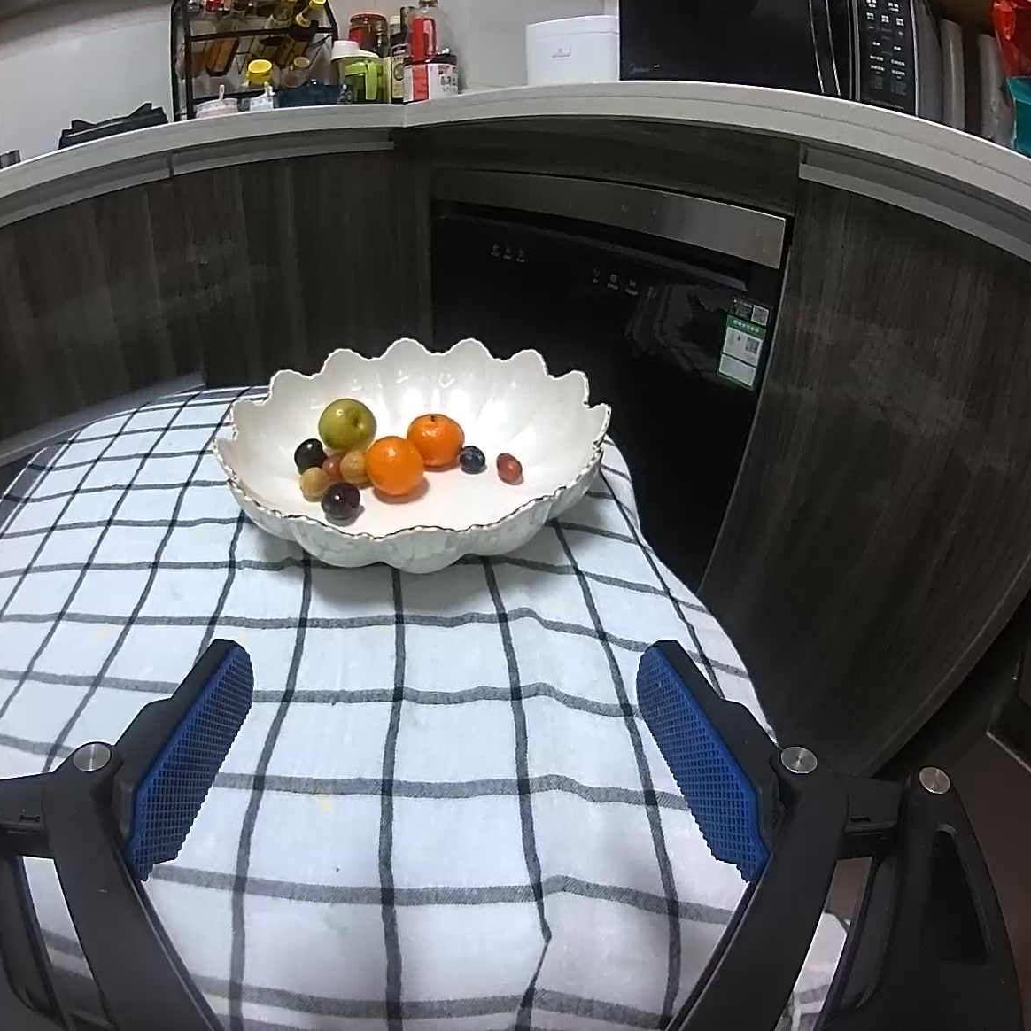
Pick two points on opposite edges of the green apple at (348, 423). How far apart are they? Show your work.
Actual size ≈ 4.7 cm
Endpoints: (318, 430), (374, 419)
Size in the image = √((374 - 318)² + (430 - 419)²) = 57 px
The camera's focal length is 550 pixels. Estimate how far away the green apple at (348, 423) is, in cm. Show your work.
Depth = focal length · actual size / size in the image = 550 · 4.7 / 57 = 45.4 cm
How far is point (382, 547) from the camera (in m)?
0.291
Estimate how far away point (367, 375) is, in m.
0.499
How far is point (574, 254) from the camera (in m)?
0.608
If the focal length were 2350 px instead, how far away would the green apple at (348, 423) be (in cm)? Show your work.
Depth = focal length · actual size / size in the image = 2350 · 4.7 / 57 = 193.8 cm
